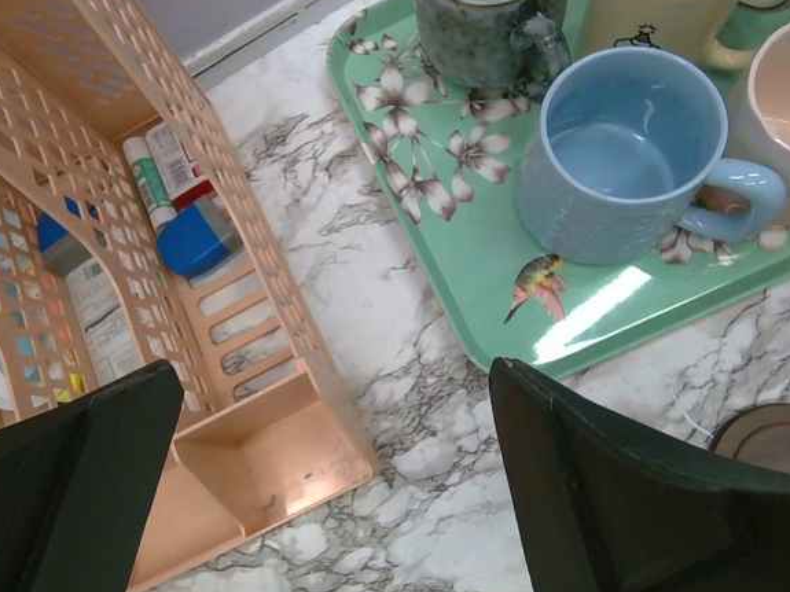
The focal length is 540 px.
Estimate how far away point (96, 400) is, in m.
0.11
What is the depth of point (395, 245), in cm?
37.8
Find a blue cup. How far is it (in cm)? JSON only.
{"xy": [627, 142], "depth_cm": 34.3}
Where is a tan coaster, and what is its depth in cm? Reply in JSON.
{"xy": [756, 437], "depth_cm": 30.3}
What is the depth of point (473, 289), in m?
0.36
